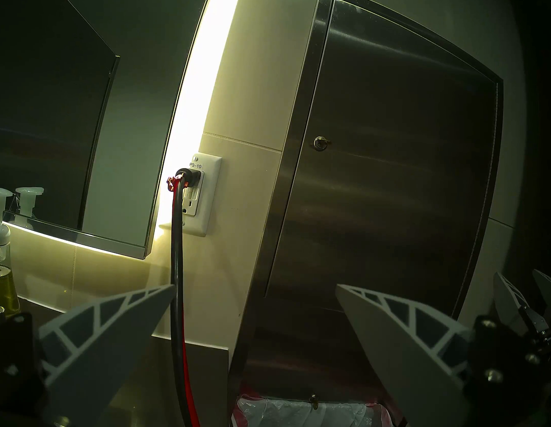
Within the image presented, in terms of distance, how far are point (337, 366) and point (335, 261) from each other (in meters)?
0.218

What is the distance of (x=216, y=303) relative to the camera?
382mm

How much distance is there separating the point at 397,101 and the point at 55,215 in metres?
0.546

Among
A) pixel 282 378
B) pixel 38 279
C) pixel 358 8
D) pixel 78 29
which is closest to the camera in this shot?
pixel 78 29

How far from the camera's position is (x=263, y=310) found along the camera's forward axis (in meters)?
0.396

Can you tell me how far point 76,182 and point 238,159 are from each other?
22.5 cm

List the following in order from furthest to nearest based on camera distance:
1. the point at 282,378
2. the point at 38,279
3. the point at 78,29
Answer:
the point at 282,378, the point at 38,279, the point at 78,29

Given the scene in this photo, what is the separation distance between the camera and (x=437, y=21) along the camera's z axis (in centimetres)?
40.8

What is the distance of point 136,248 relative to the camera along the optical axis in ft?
0.963

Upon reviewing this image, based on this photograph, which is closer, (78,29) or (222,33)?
(78,29)

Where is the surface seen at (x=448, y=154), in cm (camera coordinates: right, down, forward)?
(31.2, -10.6, 42.6)

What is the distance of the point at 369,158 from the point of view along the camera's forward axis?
399 mm

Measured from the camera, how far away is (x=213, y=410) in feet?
0.947

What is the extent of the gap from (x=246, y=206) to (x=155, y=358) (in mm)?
278

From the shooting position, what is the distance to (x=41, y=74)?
0.248 m

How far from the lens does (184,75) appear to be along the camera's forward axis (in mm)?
290

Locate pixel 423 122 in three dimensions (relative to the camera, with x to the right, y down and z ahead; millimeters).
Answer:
(255, -156, 411)

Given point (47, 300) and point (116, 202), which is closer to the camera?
point (116, 202)

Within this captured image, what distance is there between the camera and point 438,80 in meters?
0.411

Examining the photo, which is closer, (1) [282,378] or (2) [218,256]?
(2) [218,256]

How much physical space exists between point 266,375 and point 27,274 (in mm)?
458

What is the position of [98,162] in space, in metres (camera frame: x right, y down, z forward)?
(-0.224, -0.067, 0.284)

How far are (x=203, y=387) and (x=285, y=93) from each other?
45.1 cm
